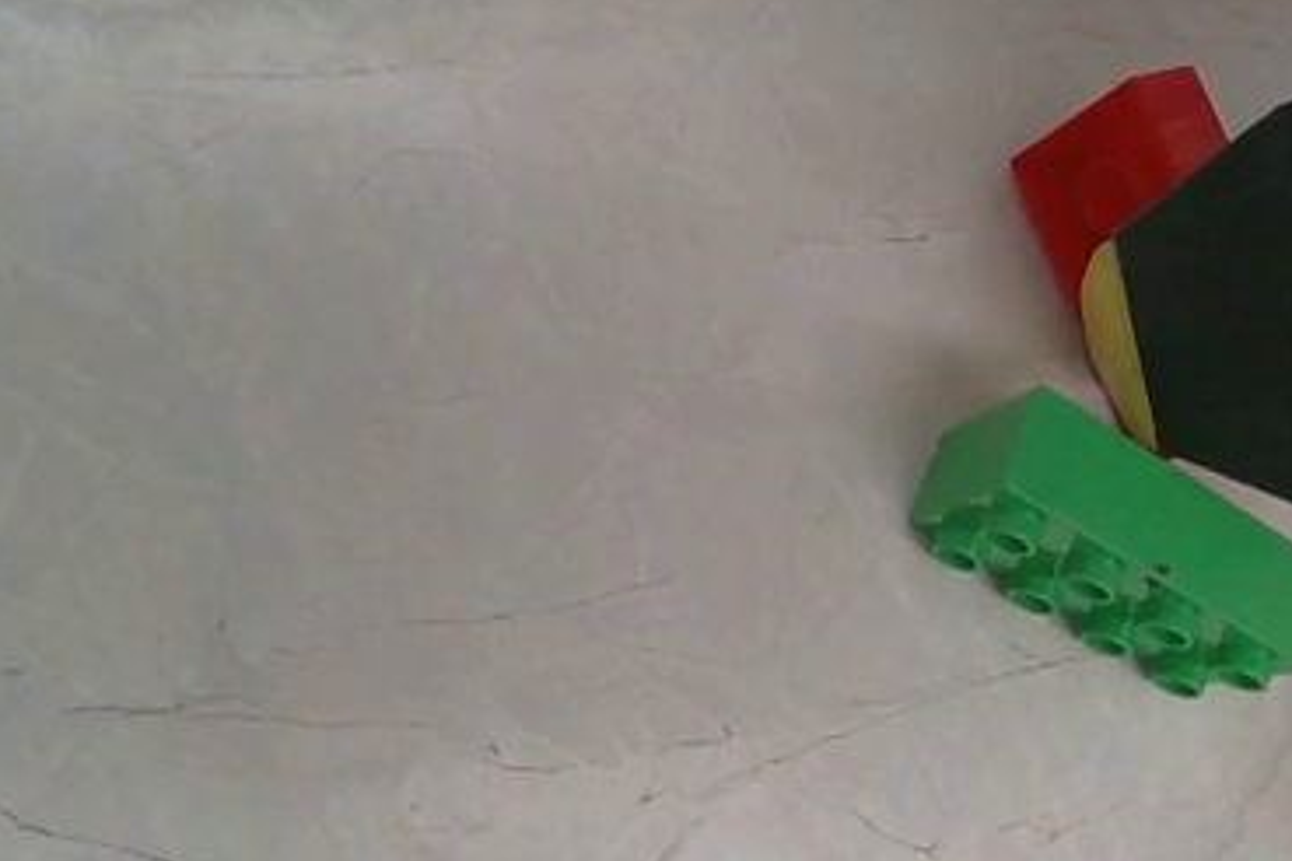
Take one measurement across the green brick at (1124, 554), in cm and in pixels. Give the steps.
Actual span ≈ 3.3 cm
Endpoints: (1077, 636), (1174, 470)
Span in the image = sqrt((1174 - 1077)^2 + (636 - 470)^2) = 192 px
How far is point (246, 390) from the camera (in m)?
0.20
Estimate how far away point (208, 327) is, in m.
0.20
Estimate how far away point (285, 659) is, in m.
0.20
